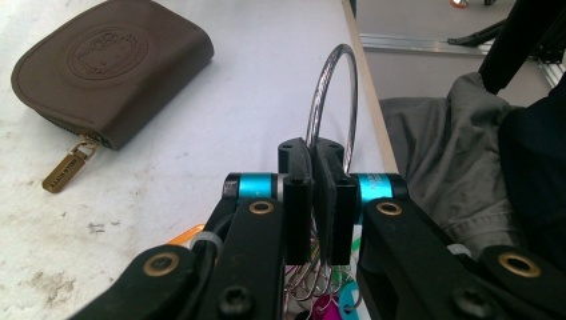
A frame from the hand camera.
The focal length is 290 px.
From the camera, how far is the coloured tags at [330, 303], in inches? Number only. 4.7
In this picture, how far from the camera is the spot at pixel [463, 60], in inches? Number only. 45.8
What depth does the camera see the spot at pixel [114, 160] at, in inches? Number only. 6.8
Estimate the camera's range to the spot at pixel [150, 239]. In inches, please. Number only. 6.0
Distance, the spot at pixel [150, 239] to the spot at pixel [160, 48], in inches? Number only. 4.6
